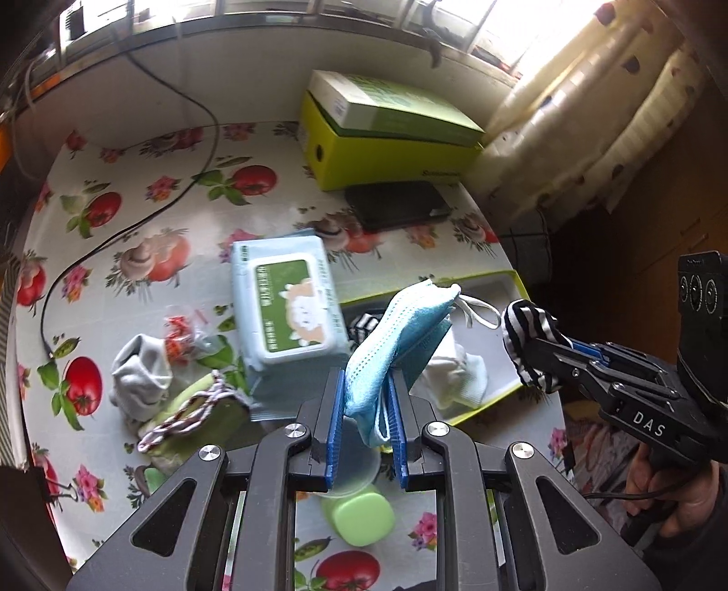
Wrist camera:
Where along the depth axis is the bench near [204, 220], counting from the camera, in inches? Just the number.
11.9

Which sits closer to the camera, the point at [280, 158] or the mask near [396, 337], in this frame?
mask near [396, 337]

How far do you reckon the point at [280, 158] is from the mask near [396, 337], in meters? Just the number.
0.383

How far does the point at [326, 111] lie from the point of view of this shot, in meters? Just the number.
0.295

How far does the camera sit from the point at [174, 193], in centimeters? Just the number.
30.4

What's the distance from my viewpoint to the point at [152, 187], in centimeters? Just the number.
29.6

